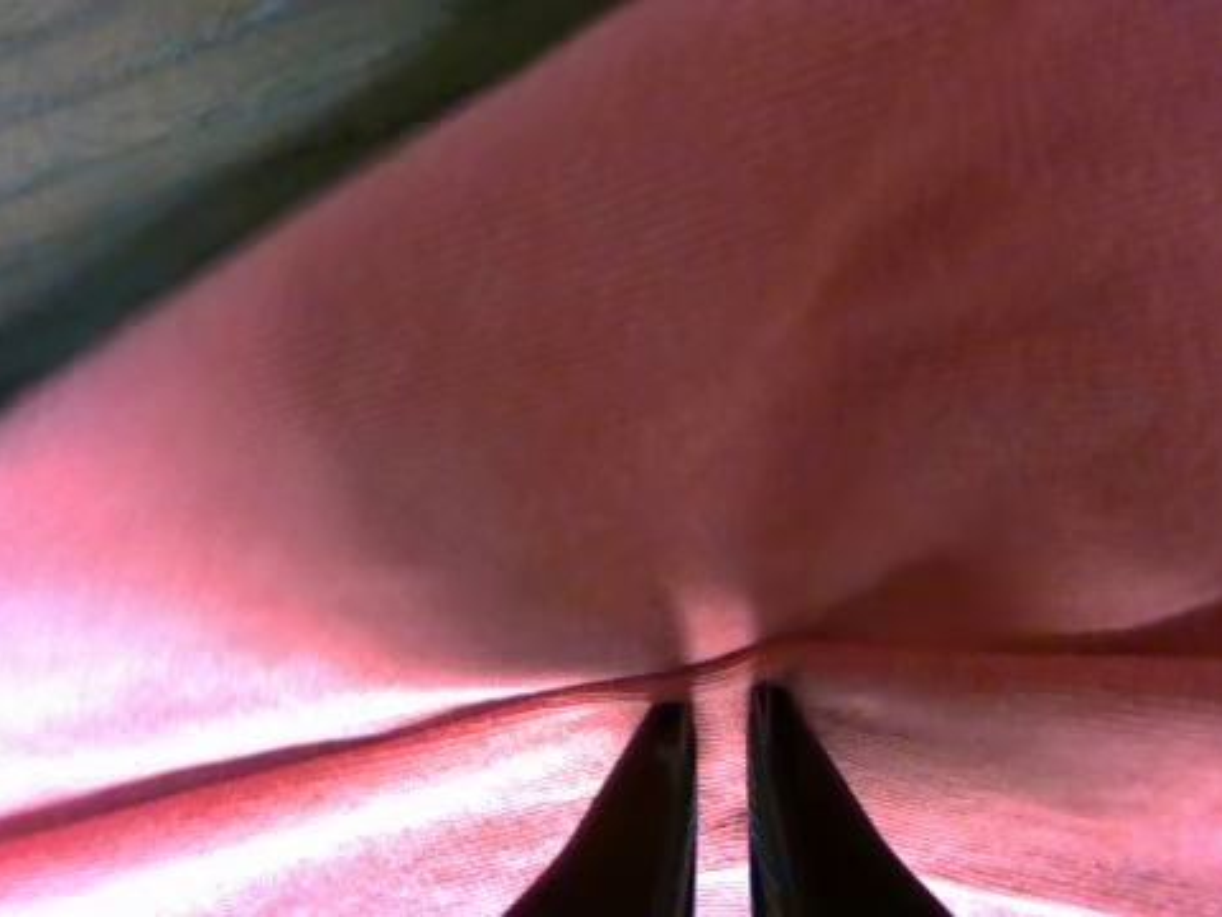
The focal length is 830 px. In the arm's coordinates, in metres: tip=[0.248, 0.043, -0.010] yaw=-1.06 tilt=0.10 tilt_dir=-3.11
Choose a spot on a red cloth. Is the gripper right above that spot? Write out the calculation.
Red cloth: pixel (910, 355)
Where the gripper would land: (717, 746)
Error right in the image: about 0.017 m
Error up in the image: about 0.048 m
Image right, in the arm's axes = (cos(yaw), sin(yaw)) = (cos(-1.06), sin(-1.06)) = (0.489, -0.872)
Image up, in the arm's axes = (-sin(yaw), cos(yaw)) = (0.872, 0.489)
Move = error right * image right + error up * image up = 0.017 * (0.489, -0.872) + 0.048 * (0.872, 0.489) = (0.050, 0.009) m
New position = tip + move = (0.248, 0.043) + (0.050, 0.009) = (0.298, 0.052) m
Length of the move = sqrt(0.050^2 + 0.009^2) = 0.051 m
Lined up (within 0.02 m)? 0.051 >= 0.02, so no
